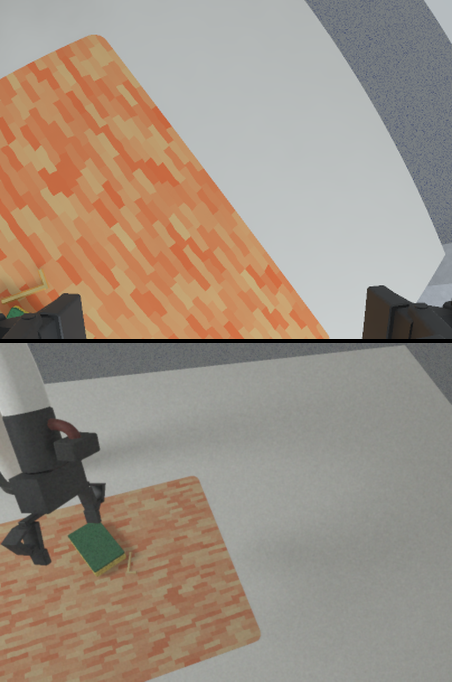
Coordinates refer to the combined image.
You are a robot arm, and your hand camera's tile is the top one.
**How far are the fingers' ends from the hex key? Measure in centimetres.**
23.2

